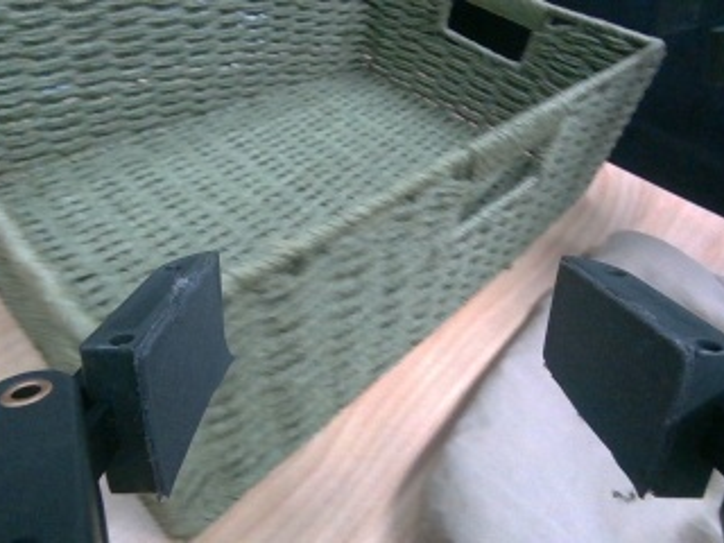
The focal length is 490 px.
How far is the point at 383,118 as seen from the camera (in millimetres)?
437

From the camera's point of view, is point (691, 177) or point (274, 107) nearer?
point (274, 107)

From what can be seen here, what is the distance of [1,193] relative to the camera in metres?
0.292

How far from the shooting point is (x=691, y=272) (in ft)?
0.975

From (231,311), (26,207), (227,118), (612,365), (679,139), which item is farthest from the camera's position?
(679,139)

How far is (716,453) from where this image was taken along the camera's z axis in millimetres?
71

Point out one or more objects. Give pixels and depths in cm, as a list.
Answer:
- garment (519,451): 21.6 cm
- basket wall (338,261): 15.6 cm

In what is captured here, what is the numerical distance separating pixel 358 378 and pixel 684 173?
1.187 metres

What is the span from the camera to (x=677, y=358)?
0.070m

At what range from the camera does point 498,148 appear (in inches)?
8.04

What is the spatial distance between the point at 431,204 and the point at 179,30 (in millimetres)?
256

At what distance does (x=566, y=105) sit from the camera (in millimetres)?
241

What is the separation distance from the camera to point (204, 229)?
0.987ft

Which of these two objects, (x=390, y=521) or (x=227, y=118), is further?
(x=227, y=118)

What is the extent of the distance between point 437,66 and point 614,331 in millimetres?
405

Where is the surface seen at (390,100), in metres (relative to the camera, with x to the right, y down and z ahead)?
(0.026, -0.160, 0.462)

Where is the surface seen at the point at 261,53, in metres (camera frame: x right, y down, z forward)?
(-0.083, -0.179, 0.398)

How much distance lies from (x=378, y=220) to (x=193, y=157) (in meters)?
0.236
